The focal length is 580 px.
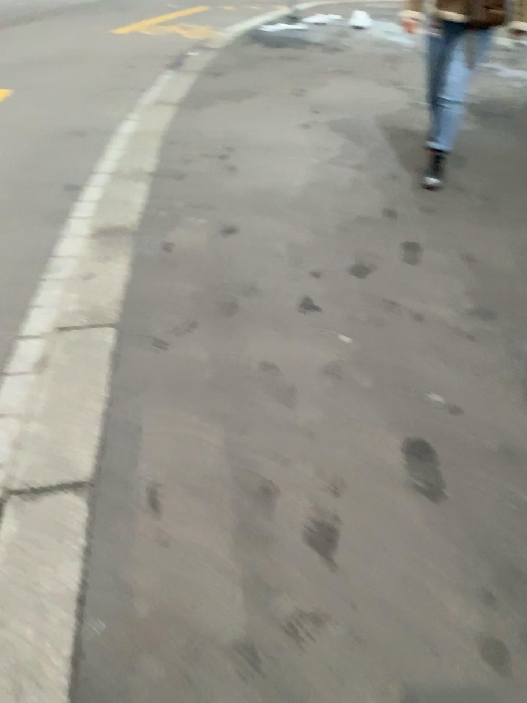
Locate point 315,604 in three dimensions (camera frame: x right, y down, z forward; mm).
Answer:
(127, 621, 1384)

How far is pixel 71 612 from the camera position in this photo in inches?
54.3

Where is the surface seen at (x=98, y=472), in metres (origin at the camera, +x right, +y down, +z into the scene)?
(-0.48, 0.38, 1.71)

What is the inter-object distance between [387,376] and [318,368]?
24cm

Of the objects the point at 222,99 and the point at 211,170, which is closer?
the point at 211,170

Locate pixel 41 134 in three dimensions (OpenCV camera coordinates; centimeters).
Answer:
(-164, -155, 428)

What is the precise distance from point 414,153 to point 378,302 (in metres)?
1.93

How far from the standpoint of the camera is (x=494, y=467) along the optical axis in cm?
172

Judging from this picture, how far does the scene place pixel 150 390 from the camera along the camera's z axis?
200cm

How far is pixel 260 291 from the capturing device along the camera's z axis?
2.50m

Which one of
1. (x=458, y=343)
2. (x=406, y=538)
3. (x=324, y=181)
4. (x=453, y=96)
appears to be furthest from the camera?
(x=324, y=181)

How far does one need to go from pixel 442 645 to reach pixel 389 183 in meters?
2.75

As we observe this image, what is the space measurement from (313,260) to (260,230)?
0.40 metres

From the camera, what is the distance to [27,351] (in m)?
2.23

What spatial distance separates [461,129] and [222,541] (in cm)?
390

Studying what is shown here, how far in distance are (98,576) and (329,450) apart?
74 cm

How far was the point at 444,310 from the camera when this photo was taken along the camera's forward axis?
2379 millimetres

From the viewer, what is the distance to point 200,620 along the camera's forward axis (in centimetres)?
136

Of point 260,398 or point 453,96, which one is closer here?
point 260,398

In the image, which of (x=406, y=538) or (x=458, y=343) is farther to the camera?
(x=458, y=343)

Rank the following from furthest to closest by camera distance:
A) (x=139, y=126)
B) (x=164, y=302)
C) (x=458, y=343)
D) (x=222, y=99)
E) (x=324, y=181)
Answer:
1. (x=222, y=99)
2. (x=139, y=126)
3. (x=324, y=181)
4. (x=164, y=302)
5. (x=458, y=343)

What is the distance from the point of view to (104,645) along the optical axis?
132cm

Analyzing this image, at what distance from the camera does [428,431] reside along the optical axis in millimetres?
1838
